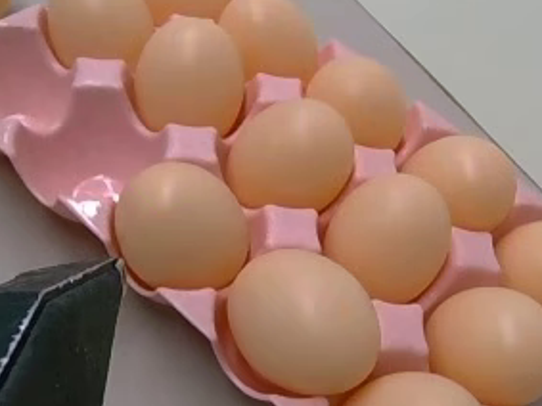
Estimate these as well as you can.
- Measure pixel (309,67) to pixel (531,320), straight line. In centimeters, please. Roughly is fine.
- Approximately 13 centimeters.
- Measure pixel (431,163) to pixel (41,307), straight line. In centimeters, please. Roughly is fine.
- Approximately 21 centimeters.
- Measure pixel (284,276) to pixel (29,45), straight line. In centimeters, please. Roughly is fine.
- Approximately 14 centimeters.
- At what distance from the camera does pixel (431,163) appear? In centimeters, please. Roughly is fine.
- Approximately 27 centimeters.
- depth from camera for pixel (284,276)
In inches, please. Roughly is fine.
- Approximately 8 inches.
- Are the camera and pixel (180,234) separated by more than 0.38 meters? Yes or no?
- No.
